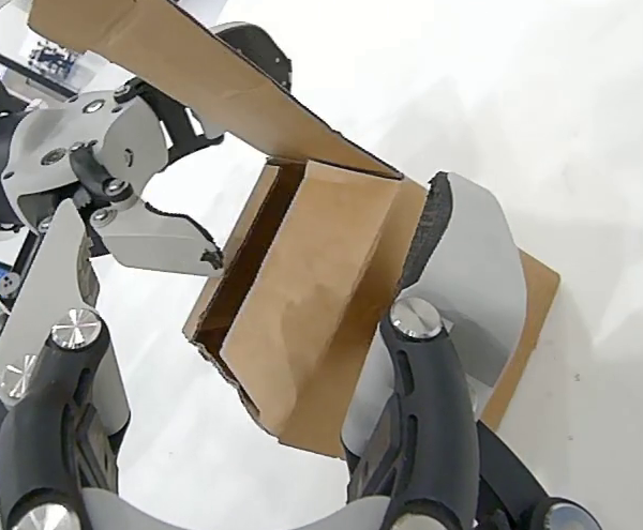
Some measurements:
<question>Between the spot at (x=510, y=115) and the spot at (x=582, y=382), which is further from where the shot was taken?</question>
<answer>the spot at (x=510, y=115)</answer>
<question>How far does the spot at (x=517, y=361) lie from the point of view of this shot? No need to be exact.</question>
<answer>180 mm</answer>
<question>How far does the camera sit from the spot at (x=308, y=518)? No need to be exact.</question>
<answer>233 mm</answer>
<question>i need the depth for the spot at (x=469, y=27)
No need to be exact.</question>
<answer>263 mm</answer>
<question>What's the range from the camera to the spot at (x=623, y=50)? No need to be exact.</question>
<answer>192 mm</answer>
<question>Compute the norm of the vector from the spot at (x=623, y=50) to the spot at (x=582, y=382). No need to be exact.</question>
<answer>119 mm</answer>
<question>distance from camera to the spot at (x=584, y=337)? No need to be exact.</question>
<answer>173 mm</answer>
